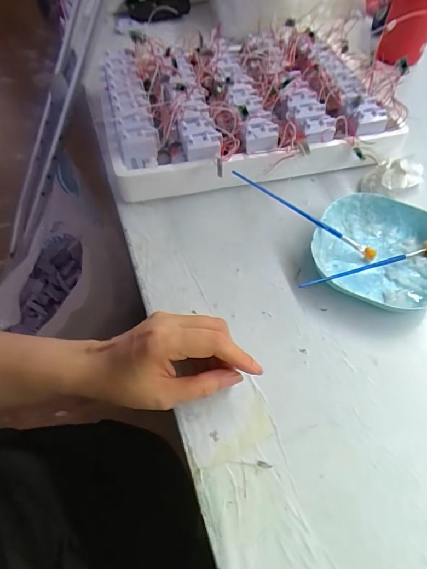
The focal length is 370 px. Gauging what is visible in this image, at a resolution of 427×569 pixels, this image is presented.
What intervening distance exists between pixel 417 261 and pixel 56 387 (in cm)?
35.8

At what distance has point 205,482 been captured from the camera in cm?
26.6

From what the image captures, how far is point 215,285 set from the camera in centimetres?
37.2

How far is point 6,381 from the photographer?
0.317 metres

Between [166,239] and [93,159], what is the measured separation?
0.307 m

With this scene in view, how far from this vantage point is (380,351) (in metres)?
0.327

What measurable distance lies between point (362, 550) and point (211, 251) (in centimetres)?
28.2

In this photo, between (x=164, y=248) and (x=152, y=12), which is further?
(x=152, y=12)

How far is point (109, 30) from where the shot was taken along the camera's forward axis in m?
0.708

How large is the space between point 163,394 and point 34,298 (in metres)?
0.661

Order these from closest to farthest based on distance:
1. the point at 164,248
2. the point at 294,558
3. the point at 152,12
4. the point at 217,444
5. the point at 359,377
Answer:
the point at 294,558
the point at 217,444
the point at 359,377
the point at 164,248
the point at 152,12

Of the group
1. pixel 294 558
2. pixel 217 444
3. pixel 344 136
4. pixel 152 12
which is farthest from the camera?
pixel 152 12

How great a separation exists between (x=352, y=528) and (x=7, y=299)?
694mm

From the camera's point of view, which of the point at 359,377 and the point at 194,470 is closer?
the point at 194,470

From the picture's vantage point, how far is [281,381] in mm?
310

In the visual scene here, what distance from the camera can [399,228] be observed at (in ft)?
1.323

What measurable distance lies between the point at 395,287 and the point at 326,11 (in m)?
0.500

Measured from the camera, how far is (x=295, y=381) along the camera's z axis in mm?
311

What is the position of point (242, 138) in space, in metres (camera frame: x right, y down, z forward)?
(0.032, -0.160, 0.421)

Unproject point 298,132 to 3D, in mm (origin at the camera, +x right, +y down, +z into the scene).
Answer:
(93, -166, 420)

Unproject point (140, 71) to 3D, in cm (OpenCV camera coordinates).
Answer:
(-9.4, -27.3, 49.9)

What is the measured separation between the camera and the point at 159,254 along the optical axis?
15.45 inches

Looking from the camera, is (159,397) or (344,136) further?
(344,136)
